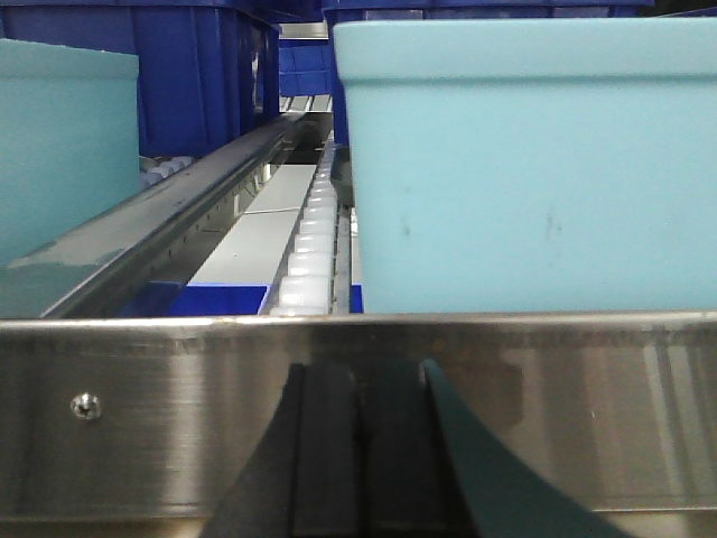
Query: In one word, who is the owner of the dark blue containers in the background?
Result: Unknown
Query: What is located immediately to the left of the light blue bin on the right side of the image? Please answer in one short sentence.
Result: A row of small white rollers is immediately to the left of that bin.
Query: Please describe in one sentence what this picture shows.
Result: The picture shows light blue bins and dark blue containers on a metal rack with rows of white rollers, with a shiny metal bar across the front and dark gripper parts at the bottom.
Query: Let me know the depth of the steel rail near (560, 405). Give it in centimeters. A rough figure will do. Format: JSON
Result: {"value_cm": 20}
